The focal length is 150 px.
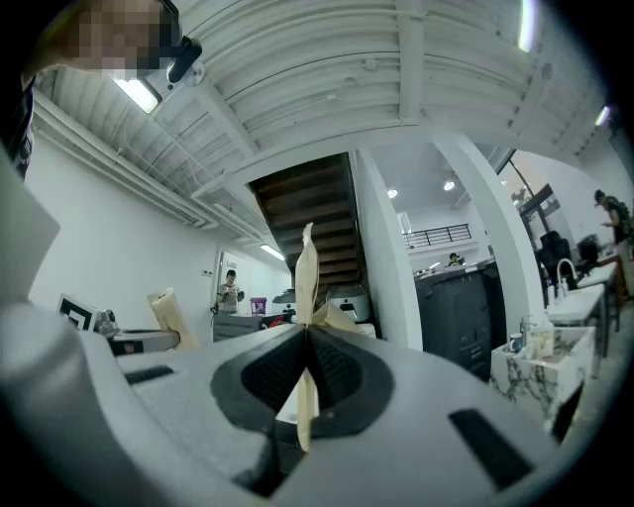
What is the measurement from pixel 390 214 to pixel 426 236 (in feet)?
21.297

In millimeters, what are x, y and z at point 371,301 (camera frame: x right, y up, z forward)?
(1097, -880, 2508)

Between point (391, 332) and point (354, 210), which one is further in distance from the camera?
point (354, 210)

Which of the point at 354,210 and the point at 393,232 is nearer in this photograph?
the point at 393,232

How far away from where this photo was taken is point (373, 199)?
124.6 centimetres

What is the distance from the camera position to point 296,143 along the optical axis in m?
1.251

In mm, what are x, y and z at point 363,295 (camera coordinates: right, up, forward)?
(614, -506, 1671)

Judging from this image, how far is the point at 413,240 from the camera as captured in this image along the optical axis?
591.3 centimetres

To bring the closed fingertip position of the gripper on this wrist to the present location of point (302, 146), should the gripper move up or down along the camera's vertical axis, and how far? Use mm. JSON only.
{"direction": "up", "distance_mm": 1081}

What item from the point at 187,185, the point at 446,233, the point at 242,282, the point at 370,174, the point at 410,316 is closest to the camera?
the point at 410,316

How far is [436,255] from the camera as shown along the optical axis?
5181 mm

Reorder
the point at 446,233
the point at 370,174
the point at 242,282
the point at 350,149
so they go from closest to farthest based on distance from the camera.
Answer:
the point at 370,174 < the point at 350,149 < the point at 242,282 < the point at 446,233

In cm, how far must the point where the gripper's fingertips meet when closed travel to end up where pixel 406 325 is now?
99.2

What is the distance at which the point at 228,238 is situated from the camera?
286.6 centimetres

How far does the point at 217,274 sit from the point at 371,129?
3121mm

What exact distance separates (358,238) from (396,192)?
189.35 inches

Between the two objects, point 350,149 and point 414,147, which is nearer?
point 350,149

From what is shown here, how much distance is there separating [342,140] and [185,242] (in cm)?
262.3

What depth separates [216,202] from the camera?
6.898ft

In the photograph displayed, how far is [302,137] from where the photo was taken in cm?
123.6

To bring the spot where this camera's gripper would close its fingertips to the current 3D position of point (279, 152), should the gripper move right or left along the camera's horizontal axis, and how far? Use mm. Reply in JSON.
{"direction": "left", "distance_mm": 301}

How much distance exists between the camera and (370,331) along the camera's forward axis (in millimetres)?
1178

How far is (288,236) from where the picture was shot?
226.2 centimetres

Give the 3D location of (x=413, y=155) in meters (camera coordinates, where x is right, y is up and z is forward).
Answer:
(3.297, 3.111, 3.753)

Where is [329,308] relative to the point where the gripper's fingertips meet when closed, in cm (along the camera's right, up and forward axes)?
(13.0, -31.9, 85.0)

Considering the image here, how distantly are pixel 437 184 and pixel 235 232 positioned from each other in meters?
7.483

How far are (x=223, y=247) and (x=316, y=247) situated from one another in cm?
187.4
